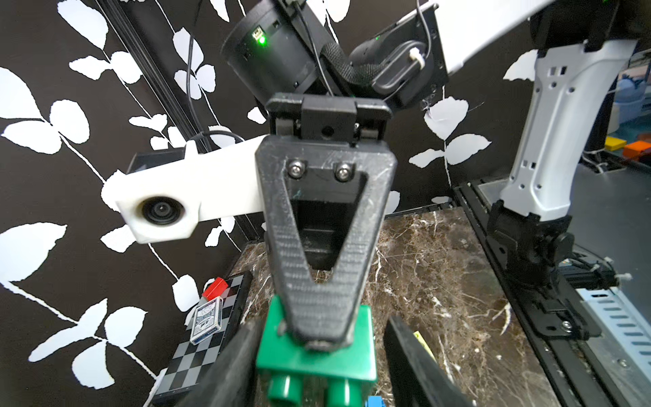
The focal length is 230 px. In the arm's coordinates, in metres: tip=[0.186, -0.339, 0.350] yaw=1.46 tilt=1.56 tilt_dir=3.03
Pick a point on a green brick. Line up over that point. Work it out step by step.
Green brick: at (316, 365)
Where the gripper would land: (320, 326)
Offset right in the picture ~ 0.008 m
Offset up in the picture ~ -0.026 m
Picture right, in the arm's axes = (cos(yaw), sin(yaw)) = (cos(1.46), sin(1.46)) = (0.111, 0.994)
Picture up, in the arm's axes = (-sin(yaw), cos(yaw)) = (-0.994, 0.111)
Move = offset right * picture right + offset up * picture up = 0.008 * (0.111, 0.994) + (-0.026) * (-0.994, 0.111) = (0.027, 0.005) m
New position = tip + move = (0.186, -0.339) + (0.027, 0.005) = (0.213, -0.334) m
Distance to move = sqrt(0.027**2 + 0.005**2) = 0.027 m
Lined up already (within 0.02 m)? 0.027 >= 0.02, so no
